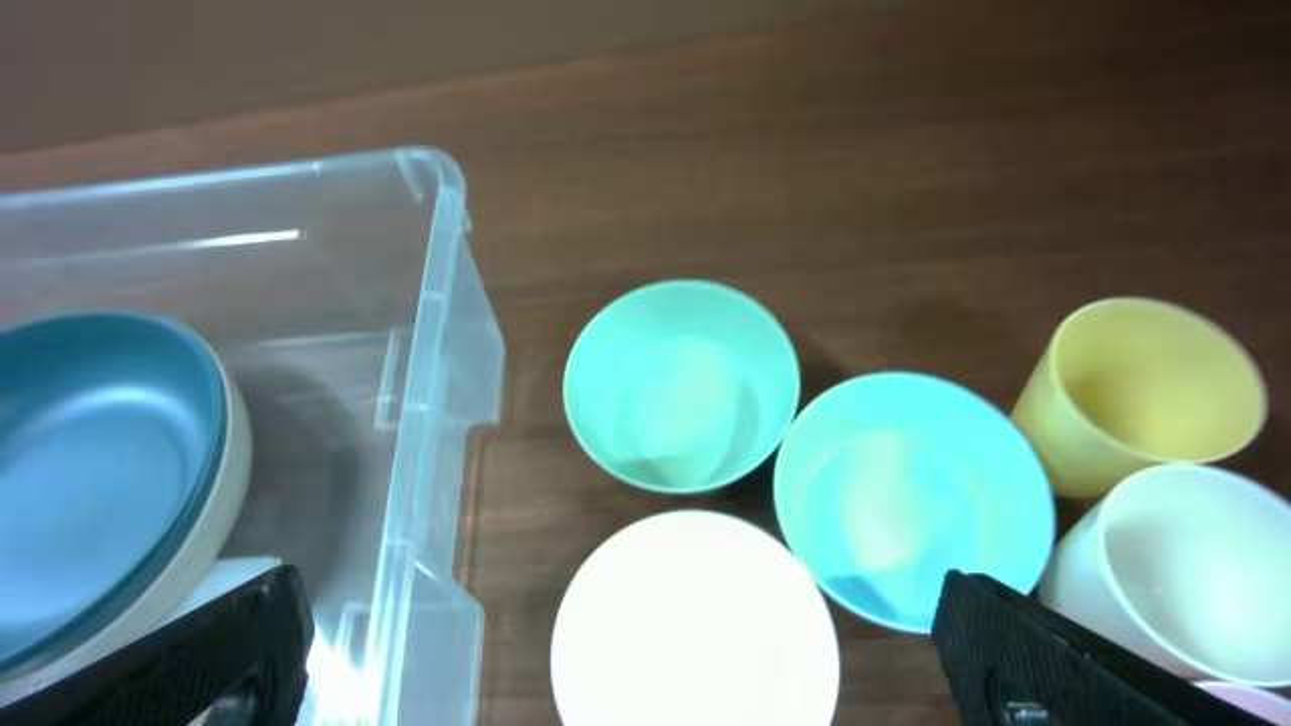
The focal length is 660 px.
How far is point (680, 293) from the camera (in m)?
0.36
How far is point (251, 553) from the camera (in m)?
0.36
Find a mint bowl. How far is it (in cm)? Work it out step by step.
Pixel: (680, 384)
Opposite edges: (631, 483), (730, 286)
Apparent span = √((730 - 631)² + (483 - 286)²) = 220 px
True span ≈ 11.9 cm
Distance from the camera = focal length · true span / apparent span = 660 · 11.9 / 220 = 35.7 cm
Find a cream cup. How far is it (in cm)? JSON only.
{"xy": [1191, 575], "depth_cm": 28.5}
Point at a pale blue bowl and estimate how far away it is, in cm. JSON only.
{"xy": [912, 495], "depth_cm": 33.6}
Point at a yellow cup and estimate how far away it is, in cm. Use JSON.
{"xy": [1134, 394], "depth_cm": 31.2}
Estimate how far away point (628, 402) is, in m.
0.38
